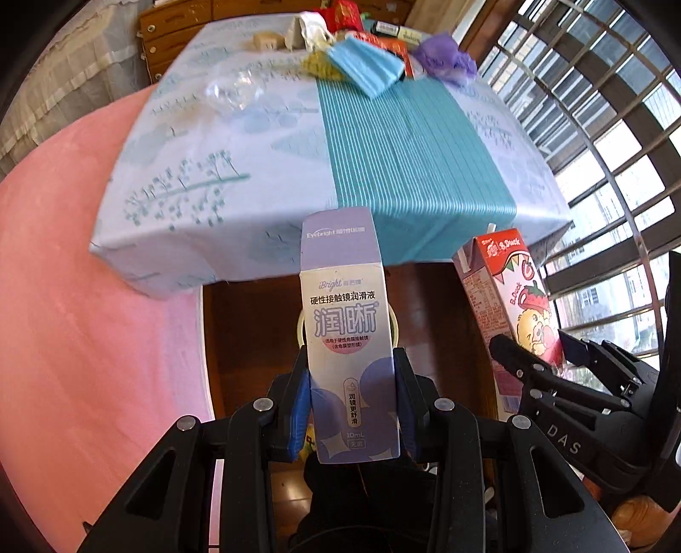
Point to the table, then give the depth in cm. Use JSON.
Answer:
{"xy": [204, 179], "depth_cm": 19.3}

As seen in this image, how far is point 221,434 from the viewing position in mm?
65

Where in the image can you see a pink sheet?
[85, 297]

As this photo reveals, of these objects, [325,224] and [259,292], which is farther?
[259,292]

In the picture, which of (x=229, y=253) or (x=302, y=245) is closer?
(x=302, y=245)

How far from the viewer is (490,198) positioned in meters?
0.262

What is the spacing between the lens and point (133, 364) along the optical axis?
25.5 centimetres

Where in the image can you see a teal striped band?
(408, 153)

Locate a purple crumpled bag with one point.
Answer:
(442, 58)

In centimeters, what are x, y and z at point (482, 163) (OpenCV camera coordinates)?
(16.9, -16.7, 28.0)

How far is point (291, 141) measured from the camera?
0.223 meters

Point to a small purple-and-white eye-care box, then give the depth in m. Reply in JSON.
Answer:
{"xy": [349, 340], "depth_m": 0.100}

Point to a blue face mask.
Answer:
(365,66)

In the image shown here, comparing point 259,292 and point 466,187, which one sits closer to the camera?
point 466,187

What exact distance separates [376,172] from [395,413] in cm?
21.1

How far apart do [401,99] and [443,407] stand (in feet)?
1.211

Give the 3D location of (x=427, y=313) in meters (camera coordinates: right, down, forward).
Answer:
(0.271, 0.076, 0.915)

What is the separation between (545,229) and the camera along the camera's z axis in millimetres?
323

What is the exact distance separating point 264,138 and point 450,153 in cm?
21.3

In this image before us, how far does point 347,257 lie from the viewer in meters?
0.109

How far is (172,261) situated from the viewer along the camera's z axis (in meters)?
0.216

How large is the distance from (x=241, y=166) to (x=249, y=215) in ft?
0.179

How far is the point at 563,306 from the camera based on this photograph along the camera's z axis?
0.647 metres
